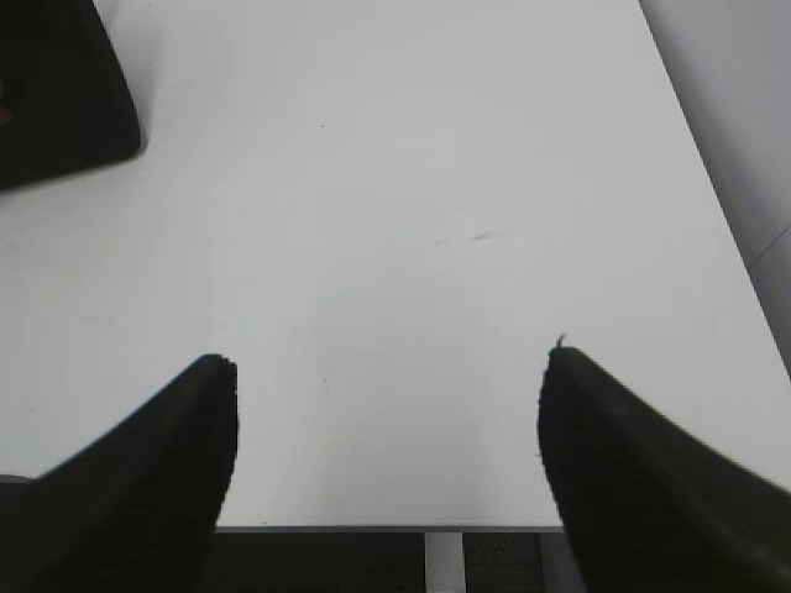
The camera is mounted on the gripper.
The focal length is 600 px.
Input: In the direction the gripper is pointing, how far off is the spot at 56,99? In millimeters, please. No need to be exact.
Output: 275 millimetres along the approach axis.
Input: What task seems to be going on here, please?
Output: No clear task; nothing is being handled
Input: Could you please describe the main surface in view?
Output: It is a plain, smooth white tabletop with a few small dark marks.
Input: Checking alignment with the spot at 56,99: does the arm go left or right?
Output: Looks like left.
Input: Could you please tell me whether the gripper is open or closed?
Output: The gripper is open, with its two dark fingers spread apart.
